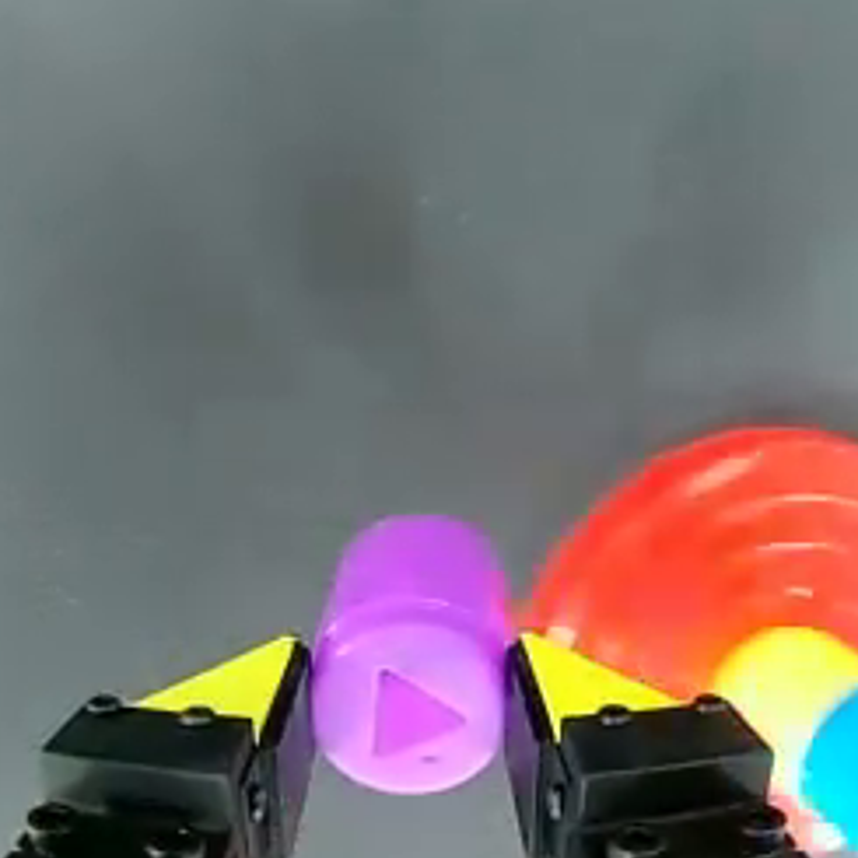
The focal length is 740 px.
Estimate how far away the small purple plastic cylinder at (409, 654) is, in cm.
11.0
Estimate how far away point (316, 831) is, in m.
0.219
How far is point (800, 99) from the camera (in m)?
0.230
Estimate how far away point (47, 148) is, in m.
0.213
